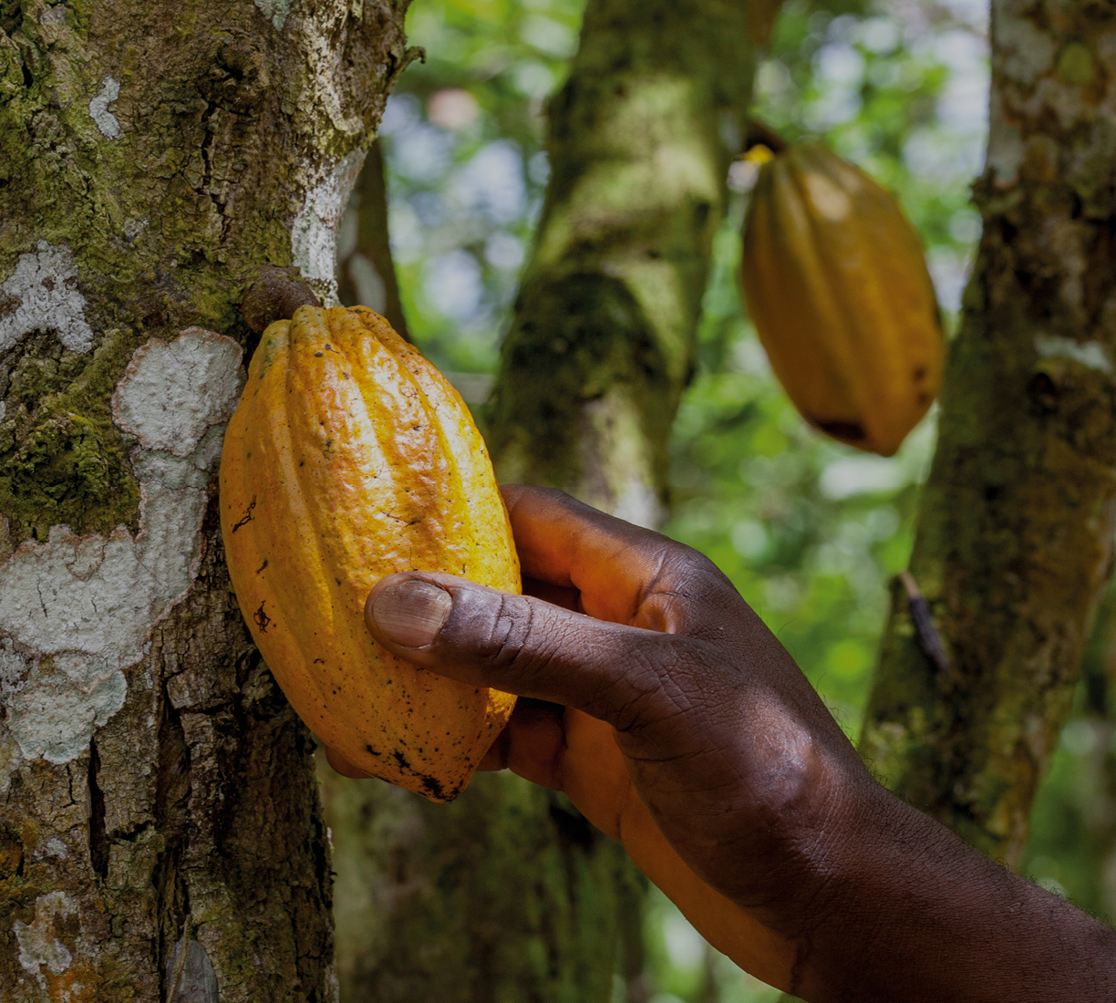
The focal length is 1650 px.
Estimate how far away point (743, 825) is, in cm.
49.5
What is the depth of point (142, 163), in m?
0.504
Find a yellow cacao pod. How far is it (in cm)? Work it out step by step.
Location: (352, 524)
Endpoints: (315, 307), (408, 789)
Apparent span = sqrt((408 - 315)^2 + (789 - 307)^2) = 491 px
Actual span: about 14.5 cm
Distance from the camera = focal length * actual span / apparent span = 1650 * 14.5 / 491 = 48.7 cm
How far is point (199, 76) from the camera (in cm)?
50.7
